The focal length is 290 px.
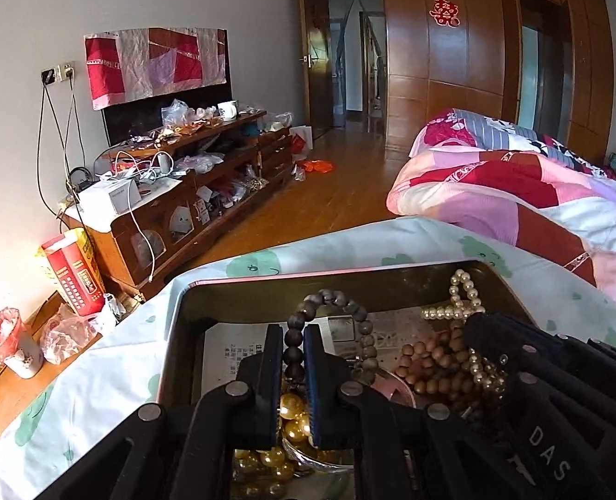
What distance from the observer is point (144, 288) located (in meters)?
0.961

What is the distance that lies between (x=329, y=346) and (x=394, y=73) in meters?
2.974

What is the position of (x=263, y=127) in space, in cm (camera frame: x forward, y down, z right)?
(158.8, -74.5, -26.1)

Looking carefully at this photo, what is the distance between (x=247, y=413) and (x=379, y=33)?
4.118 m

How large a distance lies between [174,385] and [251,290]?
68 millimetres

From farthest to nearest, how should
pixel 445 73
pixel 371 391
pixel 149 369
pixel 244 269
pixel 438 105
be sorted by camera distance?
pixel 438 105
pixel 445 73
pixel 244 269
pixel 149 369
pixel 371 391

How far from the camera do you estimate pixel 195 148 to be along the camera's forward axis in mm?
1273

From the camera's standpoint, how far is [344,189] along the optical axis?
190.9 cm

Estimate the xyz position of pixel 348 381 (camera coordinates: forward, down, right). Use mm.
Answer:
(84, 42, 14)

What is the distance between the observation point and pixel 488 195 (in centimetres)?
44.1

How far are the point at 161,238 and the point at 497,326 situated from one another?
1.132m

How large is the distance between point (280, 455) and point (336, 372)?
0.051 metres

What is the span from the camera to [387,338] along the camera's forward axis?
0.174 metres

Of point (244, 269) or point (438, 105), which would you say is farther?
point (438, 105)

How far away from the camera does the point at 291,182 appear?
2.004 meters

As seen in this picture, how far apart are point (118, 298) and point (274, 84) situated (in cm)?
211.6

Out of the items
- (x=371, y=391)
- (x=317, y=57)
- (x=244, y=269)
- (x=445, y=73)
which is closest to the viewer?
(x=371, y=391)

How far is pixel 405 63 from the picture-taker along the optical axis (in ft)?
7.305

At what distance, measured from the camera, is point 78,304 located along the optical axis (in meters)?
0.850

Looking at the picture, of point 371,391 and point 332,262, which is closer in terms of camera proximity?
point 371,391

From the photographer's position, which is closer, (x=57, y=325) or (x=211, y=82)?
(x=57, y=325)

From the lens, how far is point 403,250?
25.0 centimetres

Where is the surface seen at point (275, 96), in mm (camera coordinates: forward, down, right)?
(2242, -1366, -271)
